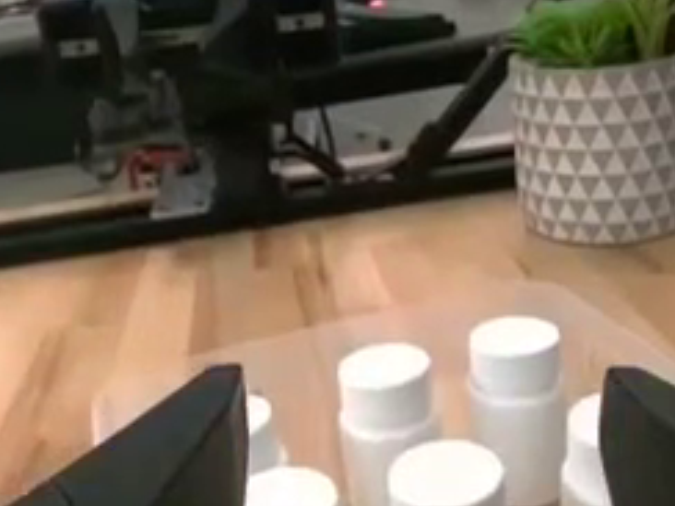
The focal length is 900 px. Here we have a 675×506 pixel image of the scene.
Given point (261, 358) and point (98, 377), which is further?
point (98, 377)

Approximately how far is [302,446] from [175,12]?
1.057 ft

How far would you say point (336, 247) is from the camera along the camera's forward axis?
673 millimetres

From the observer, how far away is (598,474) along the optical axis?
0.29m

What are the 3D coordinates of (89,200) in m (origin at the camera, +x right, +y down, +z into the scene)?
(-0.224, -0.048, 0.813)

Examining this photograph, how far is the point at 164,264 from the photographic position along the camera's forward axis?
2.263 ft

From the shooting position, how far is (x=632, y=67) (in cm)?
57.7

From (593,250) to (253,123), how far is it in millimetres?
295

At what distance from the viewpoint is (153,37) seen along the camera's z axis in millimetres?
595

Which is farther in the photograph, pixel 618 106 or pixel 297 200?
pixel 297 200

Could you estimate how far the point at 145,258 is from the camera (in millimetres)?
708

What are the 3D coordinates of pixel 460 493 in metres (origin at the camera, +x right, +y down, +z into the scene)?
(0.038, 0.075, 0.280)

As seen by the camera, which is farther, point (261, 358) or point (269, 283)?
point (269, 283)

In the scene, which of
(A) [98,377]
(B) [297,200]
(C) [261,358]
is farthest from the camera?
(B) [297,200]

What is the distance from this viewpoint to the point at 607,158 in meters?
0.60

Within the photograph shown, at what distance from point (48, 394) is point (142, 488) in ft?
1.56

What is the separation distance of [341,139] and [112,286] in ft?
1.14

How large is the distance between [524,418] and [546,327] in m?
0.04

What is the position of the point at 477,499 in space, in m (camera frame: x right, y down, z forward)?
(0.043, 0.076, 0.278)

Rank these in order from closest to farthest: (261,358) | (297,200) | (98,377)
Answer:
(261,358) < (98,377) < (297,200)

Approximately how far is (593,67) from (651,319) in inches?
7.33

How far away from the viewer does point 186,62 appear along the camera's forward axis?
61.3 cm

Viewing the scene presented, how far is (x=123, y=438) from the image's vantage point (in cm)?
8.4
